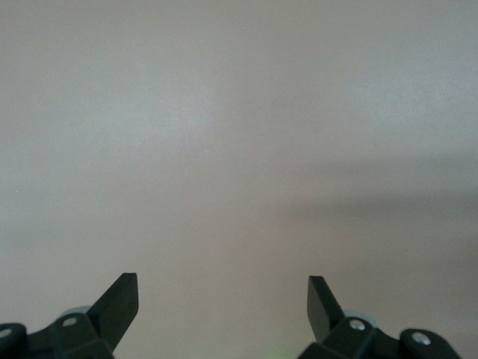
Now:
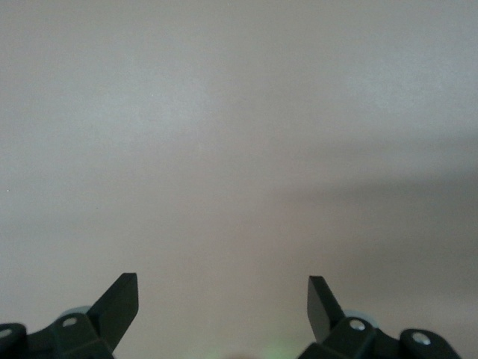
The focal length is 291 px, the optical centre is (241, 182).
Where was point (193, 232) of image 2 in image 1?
[197, 235]
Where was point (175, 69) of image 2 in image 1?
[183, 77]
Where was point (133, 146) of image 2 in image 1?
[140, 150]
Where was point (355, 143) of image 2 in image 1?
[357, 151]
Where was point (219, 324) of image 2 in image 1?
[220, 329]
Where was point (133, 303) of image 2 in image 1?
on the gripper
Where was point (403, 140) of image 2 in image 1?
[404, 149]
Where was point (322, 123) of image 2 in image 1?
[325, 131]
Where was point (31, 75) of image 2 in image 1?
[45, 80]
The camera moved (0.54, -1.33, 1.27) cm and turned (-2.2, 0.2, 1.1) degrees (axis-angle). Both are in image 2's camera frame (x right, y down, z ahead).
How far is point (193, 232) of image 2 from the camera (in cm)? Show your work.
In image 1: (197, 235)
Lens distortion: small
Without the rotation = (197, 235) rotated by (2.2, -0.2, -1.1) degrees = (197, 224)
Parallax in y = 224 - 232 = -8 px, too small to triangulate
Depth by eye ≈ 62.3 cm
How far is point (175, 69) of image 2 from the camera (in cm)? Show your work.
In image 1: (183, 77)
Lens distortion: small
Without the rotation = (183, 77) rotated by (2.2, -0.2, -1.1) degrees = (179, 65)
Parallax in x = 179 - 175 = 4 px, too small to triangulate
Depth by eye ≈ 55.9 cm
